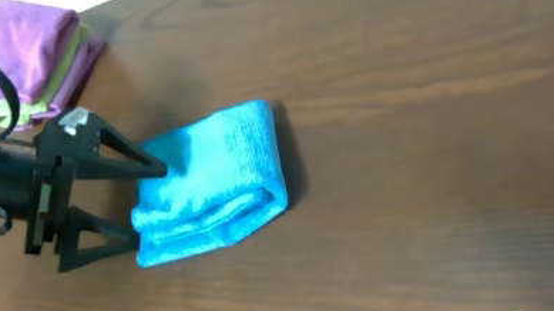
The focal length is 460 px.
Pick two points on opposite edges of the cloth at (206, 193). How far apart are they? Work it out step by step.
True size ~ 12.1 cm
Opposite edges: (188, 124), (221, 247)
Size in pixels = sqrt((221 - 188)**2 + (247 - 124)**2) = 127 px
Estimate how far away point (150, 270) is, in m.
0.426
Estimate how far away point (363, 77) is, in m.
0.426
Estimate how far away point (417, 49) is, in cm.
41.4
